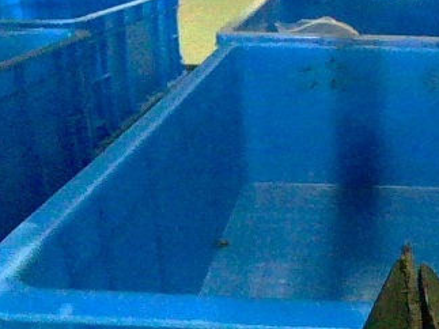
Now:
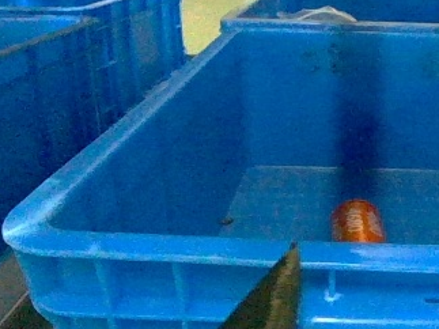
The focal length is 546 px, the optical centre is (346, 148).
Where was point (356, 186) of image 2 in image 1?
[357, 205]
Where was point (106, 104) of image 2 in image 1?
[100, 118]
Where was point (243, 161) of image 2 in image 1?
[240, 178]
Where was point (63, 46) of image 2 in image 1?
[53, 62]
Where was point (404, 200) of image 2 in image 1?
[405, 220]
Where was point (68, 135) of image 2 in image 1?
[59, 153]
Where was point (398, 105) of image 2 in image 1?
[399, 121]
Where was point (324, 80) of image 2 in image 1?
[322, 96]
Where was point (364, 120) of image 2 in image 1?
[364, 136]
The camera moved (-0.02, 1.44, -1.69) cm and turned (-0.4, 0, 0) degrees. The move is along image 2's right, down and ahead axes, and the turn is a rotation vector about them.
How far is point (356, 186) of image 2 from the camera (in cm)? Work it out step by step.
Match in image 1: (357, 205)
Lens distortion: small
Corrected for the turn = (357, 205) rotated by (0.4, 0, 0) degrees = (357, 201)
Shift in y = 201 − 186 = 15 px
Pixels from centre = 201 − 148 = 53 px
Depth = (focal length × move down − pixels from centre × move ahead) ÷ shift = (546 × 1.44 − 53 × (-1.69)) ÷ 15 = (786.24 − (-89.57)) ÷ 15 = 875.81 ÷ 15 = 58.4 cm
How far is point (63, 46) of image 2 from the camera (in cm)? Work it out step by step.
Match in image 1: (53, 62)
Lens distortion: small
Corrected for the turn = (53, 62) rotated by (0.4, 0, 0) degrees = (53, 58)
Shift in y = 58 − 46 = 12 px
Pixels from centre = 58 − 148 = -90 px
Depth = (focal length × move down − pixels from centre × move ahead) ÷ shift = (546 × 1.44 − (-90) × (-1.69)) ÷ 12 = (786.24 − 152.1) ÷ 12 = 634.14 ÷ 12 = 52.8 cm
